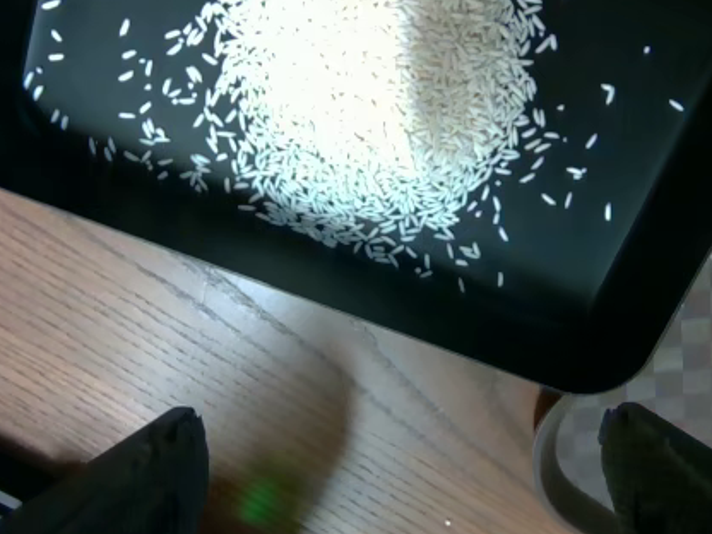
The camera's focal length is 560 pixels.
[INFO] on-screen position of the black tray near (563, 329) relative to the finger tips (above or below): Above.
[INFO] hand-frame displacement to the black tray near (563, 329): Right: 3 in; down: 3 in; forward: 5 in.
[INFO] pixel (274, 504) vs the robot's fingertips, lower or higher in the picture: Lower.
